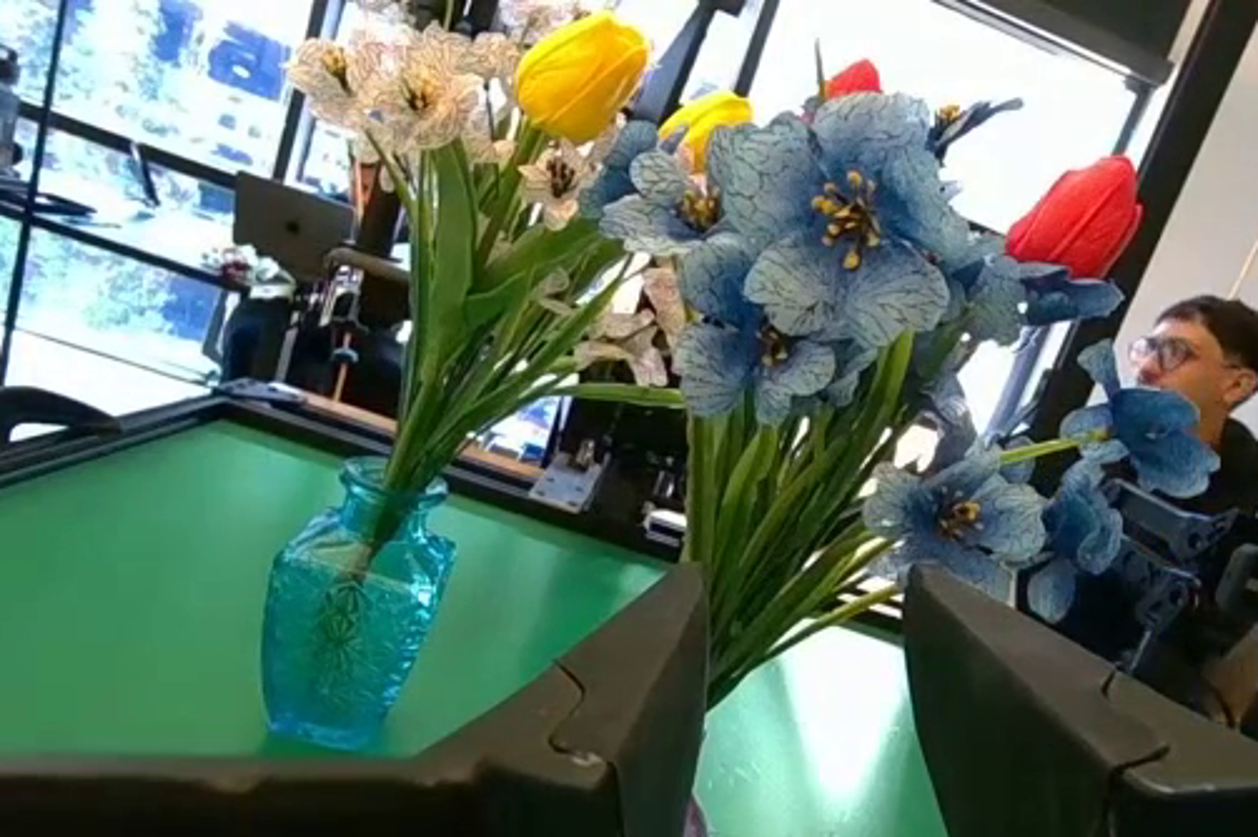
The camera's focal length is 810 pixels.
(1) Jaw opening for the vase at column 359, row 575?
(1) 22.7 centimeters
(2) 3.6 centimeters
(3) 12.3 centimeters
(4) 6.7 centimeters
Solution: (4) 6.7 centimeters
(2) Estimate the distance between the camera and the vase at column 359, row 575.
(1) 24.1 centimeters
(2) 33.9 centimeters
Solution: (2) 33.9 centimeters
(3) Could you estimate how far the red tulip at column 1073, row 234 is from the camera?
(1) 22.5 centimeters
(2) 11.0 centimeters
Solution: (1) 22.5 centimeters
